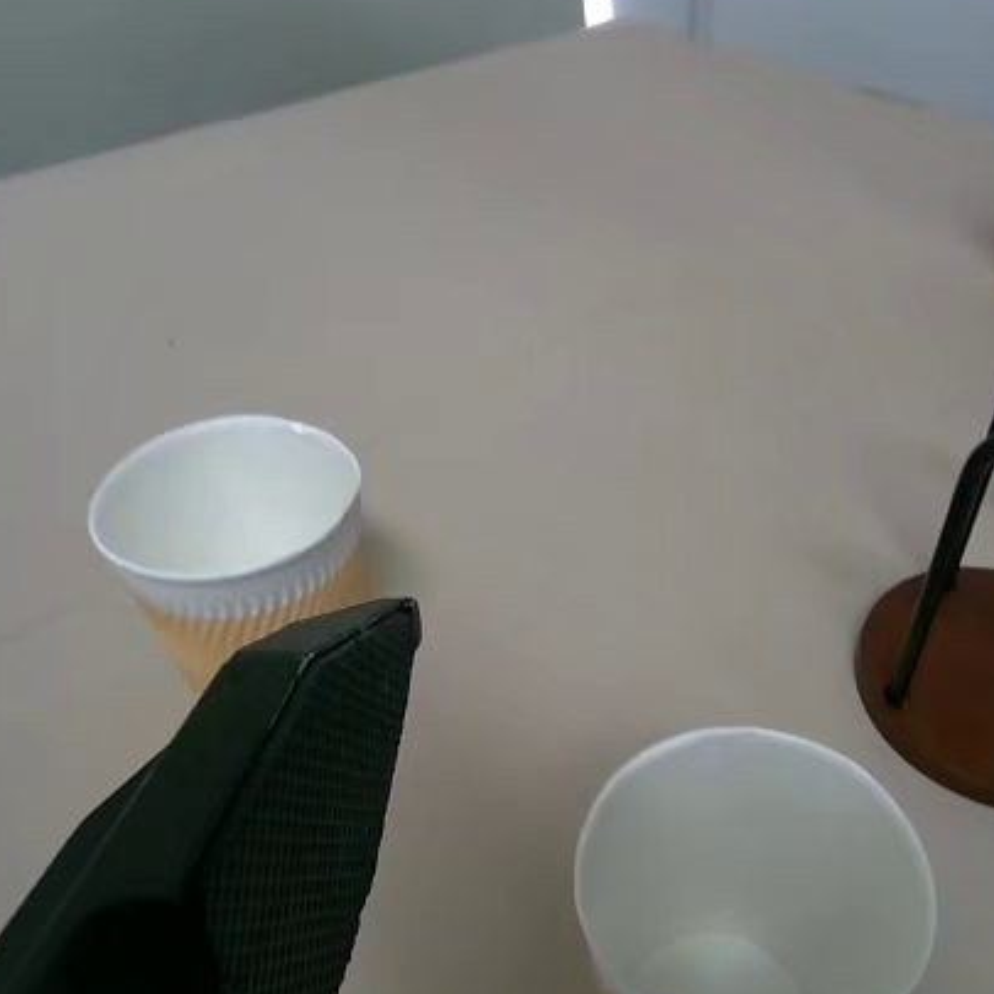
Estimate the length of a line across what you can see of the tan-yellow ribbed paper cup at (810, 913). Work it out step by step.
Actual size ≈ 6.7 cm
Edge pixels: (594, 968), (930, 884)
Size in pixels = √((930 − 594)² + (968 − 884)²) = 346 px
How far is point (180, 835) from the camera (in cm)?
6.0
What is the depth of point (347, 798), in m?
0.08
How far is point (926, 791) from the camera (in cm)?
29.7
